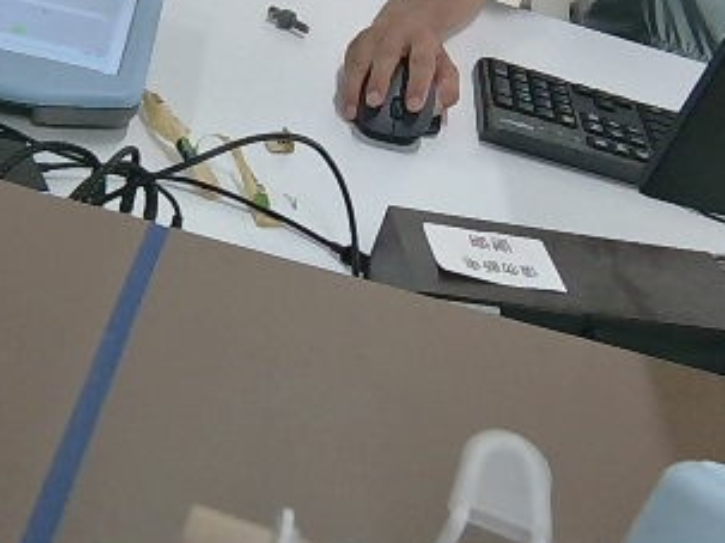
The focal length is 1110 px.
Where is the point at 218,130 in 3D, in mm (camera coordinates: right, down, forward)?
(-105, -103, 798)

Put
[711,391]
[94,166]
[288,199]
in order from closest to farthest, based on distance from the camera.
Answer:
[711,391] → [94,166] → [288,199]

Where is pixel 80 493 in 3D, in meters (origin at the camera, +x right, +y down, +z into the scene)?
(-0.098, 0.077, 0.390)

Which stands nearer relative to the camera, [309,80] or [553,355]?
[553,355]

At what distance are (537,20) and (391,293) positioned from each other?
0.696 meters

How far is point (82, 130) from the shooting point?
0.744 metres

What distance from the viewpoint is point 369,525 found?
0.419 metres

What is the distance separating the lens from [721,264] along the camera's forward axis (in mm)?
758

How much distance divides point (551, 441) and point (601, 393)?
0.049m

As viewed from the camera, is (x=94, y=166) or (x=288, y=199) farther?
(x=288, y=199)

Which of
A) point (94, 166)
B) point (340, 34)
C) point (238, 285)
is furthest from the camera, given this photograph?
point (340, 34)

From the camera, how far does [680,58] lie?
3.888 ft

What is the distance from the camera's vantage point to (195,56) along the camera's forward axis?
0.873 metres

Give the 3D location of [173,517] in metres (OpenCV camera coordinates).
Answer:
(-0.066, 0.086, 0.394)

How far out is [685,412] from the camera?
1.742 ft

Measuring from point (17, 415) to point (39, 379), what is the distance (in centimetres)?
2.0

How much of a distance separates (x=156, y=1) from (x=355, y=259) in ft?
0.970

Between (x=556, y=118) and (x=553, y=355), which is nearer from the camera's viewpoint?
(x=553, y=355)

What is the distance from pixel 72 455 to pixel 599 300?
0.350 metres

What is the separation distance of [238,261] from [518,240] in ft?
0.725

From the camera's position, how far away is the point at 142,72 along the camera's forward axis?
2.531 ft

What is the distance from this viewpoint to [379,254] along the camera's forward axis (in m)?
0.671

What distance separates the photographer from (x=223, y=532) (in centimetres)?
17.5
